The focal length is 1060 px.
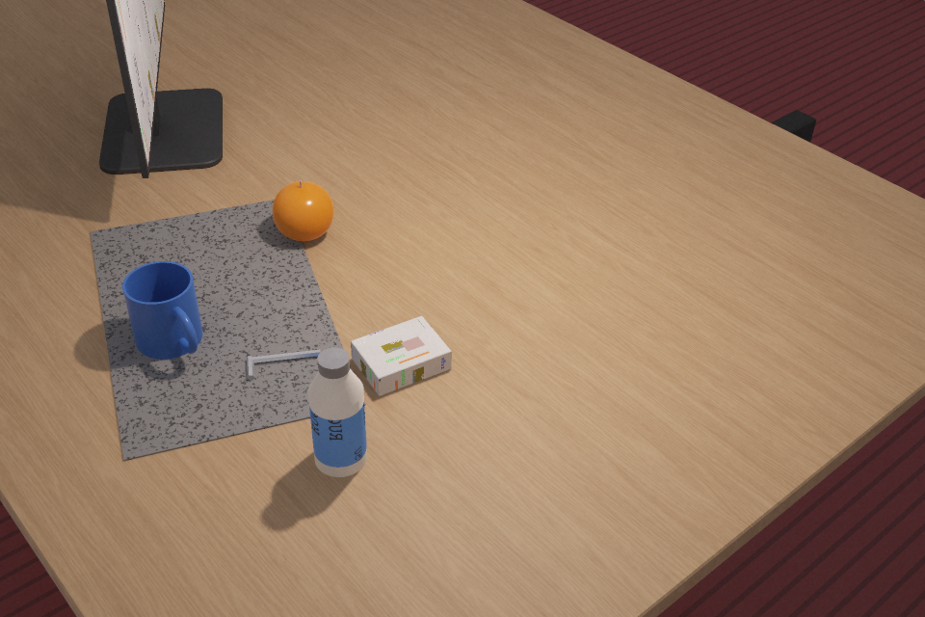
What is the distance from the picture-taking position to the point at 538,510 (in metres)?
1.044

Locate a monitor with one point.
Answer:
[176, 110]

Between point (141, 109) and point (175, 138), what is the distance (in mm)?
228

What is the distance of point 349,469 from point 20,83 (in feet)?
3.238

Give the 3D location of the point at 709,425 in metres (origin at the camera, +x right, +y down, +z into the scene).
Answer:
(0.265, 0.125, 1.137)

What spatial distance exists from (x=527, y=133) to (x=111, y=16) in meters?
0.638

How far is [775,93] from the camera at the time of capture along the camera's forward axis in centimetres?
328.1

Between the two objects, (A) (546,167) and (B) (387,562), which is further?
(A) (546,167)

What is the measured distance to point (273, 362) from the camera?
1.195m

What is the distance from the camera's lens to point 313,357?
47.27 inches

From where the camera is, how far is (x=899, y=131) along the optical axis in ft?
10.245

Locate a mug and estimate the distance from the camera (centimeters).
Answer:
[164,319], 115.8 centimeters

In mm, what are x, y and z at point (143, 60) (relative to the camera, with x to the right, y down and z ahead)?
(-413, -321, 1374)

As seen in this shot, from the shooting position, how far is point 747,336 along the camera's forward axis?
1.249 meters

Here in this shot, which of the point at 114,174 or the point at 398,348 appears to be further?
the point at 114,174

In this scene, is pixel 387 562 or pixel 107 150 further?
pixel 107 150

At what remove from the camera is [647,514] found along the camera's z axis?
3.423 feet

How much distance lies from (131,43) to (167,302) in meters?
0.351

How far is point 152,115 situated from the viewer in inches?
55.86
